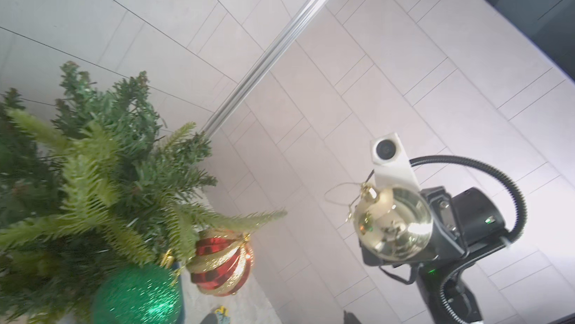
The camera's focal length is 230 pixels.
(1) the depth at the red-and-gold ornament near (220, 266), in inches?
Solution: Approximately 8.3 in.
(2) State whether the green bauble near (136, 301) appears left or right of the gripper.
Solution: For the green bauble near (136, 301), it's left.
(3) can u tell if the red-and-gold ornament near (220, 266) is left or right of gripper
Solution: The red-and-gold ornament near (220, 266)? left.
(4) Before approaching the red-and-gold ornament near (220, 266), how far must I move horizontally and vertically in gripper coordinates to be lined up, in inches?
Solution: Move 2.2 in to the left and 2.7 in down.
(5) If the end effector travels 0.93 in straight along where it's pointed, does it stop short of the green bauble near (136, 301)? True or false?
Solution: True
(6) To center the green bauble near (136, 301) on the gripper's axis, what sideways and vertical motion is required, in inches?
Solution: The in-plane displacement from the gripper axis to the green bauble near (136, 301) amounts to 3.7 in to the left and 1.7 in down.
